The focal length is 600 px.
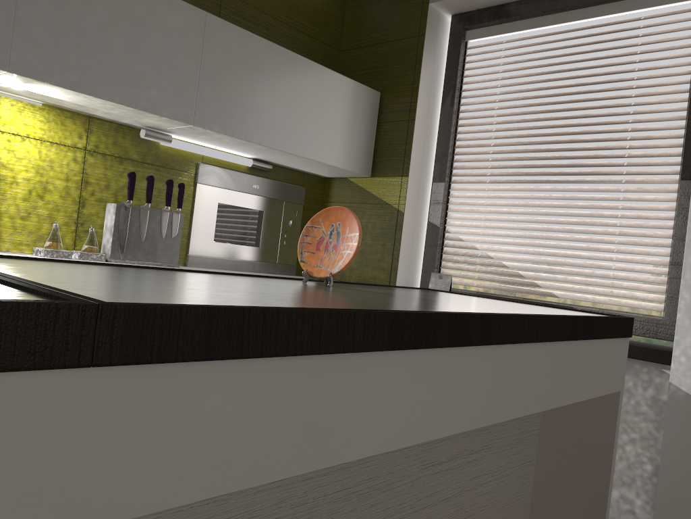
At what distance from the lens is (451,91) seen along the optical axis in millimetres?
2962

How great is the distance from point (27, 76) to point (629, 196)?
221cm

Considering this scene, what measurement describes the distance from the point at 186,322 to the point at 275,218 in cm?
247

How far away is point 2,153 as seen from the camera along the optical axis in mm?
2080

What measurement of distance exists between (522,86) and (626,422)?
10599mm

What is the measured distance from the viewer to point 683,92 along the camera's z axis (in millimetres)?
2296

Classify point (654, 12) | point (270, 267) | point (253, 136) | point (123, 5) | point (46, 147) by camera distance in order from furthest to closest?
point (654, 12) > point (270, 267) > point (253, 136) > point (46, 147) > point (123, 5)

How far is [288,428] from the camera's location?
0.68 metres

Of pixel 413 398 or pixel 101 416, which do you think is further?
pixel 413 398

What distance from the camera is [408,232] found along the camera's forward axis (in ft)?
9.65

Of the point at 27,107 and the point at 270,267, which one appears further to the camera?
the point at 270,267

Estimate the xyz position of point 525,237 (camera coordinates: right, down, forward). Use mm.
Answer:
(804, -98, 2675)

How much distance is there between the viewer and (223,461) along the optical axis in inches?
24.2

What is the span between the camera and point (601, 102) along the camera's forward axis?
39.2ft

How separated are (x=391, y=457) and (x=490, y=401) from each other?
262 millimetres

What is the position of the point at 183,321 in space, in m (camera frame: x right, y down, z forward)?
(-0.15, 0.06, 0.56)

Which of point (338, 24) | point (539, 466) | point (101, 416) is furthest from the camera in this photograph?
point (338, 24)

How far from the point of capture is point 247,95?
7.95ft

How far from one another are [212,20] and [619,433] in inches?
84.8

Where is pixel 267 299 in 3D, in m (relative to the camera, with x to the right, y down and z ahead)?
(-0.11, 0.05, 0.81)

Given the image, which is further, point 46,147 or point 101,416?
point 46,147

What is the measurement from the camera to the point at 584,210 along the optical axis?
11.9 metres

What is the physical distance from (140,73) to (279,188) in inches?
41.4
